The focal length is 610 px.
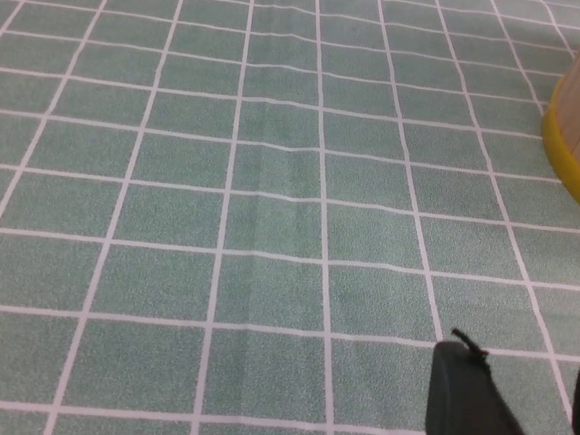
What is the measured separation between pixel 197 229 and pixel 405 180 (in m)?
0.113

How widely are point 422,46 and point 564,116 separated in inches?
4.67

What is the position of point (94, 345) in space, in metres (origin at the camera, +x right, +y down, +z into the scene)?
(-0.070, 0.046, 0.217)

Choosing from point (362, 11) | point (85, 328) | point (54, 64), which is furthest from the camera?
point (362, 11)

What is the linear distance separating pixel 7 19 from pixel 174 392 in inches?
10.31

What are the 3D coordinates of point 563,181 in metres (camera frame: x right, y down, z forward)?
(0.149, -0.020, 0.333)

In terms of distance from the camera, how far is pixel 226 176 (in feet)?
0.962

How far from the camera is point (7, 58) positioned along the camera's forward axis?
1.085ft

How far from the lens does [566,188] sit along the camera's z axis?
33.1 cm

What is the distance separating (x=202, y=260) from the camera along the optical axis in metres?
0.253

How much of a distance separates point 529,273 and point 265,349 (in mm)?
133

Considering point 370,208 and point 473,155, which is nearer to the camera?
point 370,208

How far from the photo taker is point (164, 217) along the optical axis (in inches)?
10.50

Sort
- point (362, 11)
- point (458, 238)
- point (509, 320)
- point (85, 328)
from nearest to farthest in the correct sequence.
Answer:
1. point (85, 328)
2. point (509, 320)
3. point (458, 238)
4. point (362, 11)

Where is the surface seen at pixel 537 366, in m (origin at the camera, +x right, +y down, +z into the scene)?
(0.099, 0.060, 0.243)

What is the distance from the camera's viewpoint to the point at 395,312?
0.821 feet

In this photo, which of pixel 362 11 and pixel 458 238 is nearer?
pixel 458 238

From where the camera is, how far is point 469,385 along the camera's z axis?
0.307 feet

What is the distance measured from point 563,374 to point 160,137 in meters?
0.211

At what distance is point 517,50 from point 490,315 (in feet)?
0.842

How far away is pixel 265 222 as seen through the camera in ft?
0.902

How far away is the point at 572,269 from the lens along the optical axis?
0.287 m

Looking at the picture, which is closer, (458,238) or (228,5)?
(458,238)
